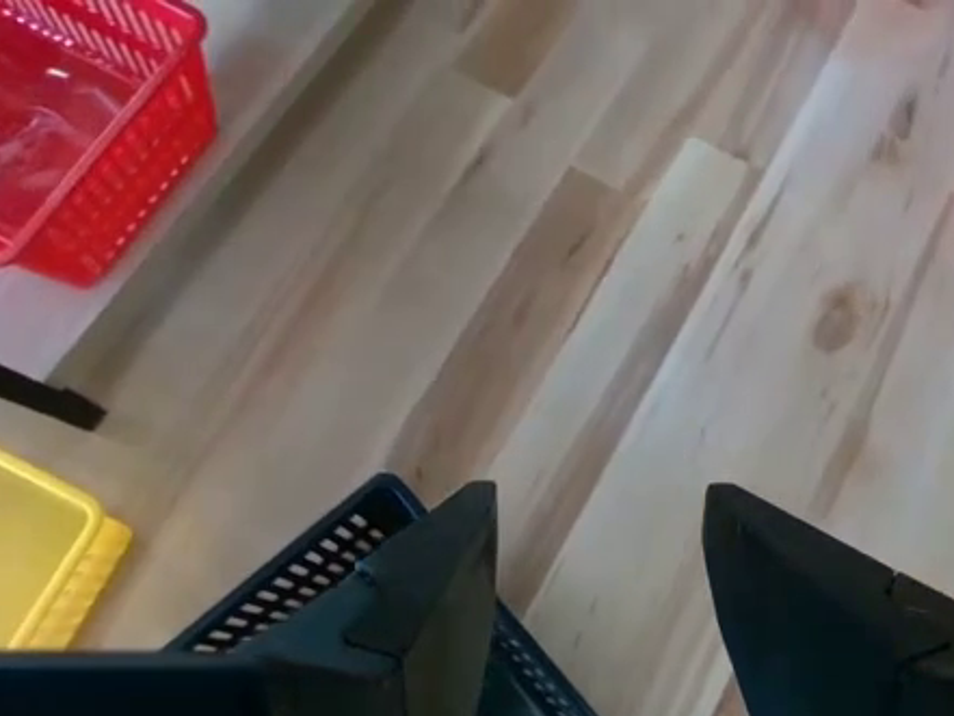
Relative to the hand, does the red basket at (33,100) fall on the left or right? Answer: left
Figure out if the end effector must move up or down in its own image frame to point at the red basket at (33,100). Answer: up
Along the approach direction, how far must the gripper still advance to reach the red basket at (33,100)? Measure in inches. Just the number. Answer: 9.1
